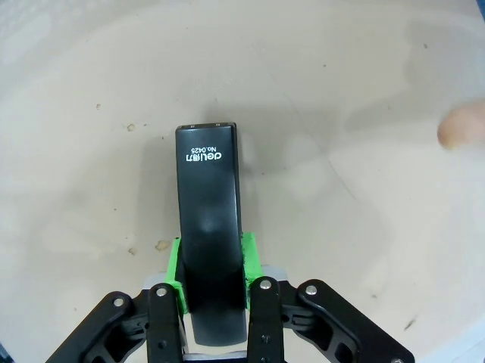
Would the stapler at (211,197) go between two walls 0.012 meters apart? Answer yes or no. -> No
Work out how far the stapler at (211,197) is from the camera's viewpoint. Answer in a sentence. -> The range from the camera to the stapler at (211,197) is 0.126 meters.
